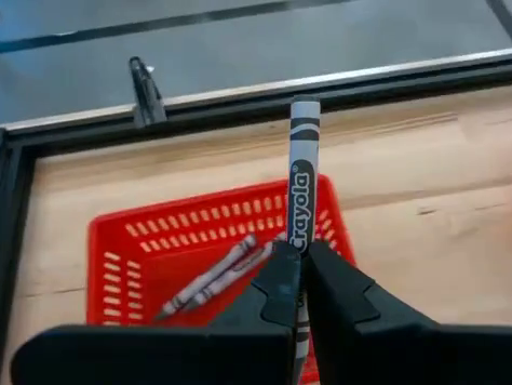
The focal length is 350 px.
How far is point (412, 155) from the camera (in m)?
0.29
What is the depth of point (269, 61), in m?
1.56
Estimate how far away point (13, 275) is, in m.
0.26
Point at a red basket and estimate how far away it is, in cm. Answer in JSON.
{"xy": [156, 243], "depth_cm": 24.8}
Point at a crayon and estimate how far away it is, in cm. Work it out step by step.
Pixel: (240, 249)
Edge pixels: (156, 319), (255, 237)
Apparent span = √((255 - 156)² + (319 - 237)²) = 129 px
Actual span ≈ 8.8 cm
Depth = focal length · actual span / apparent span = 350 · 8.8 / 129 = 23.9 cm
